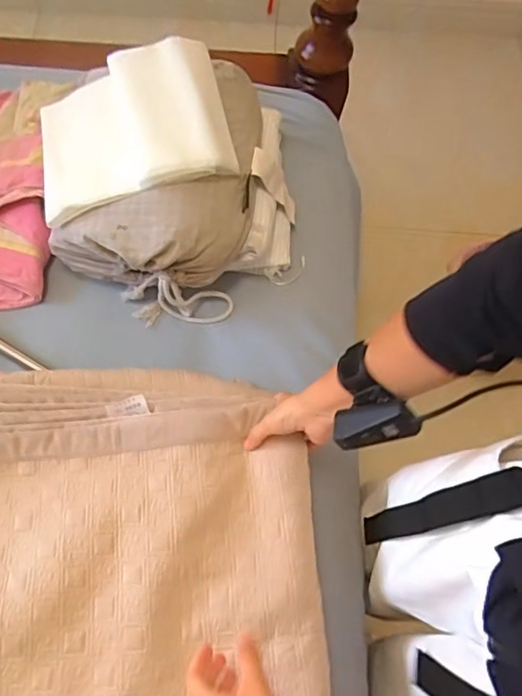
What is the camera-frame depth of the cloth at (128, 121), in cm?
77.3
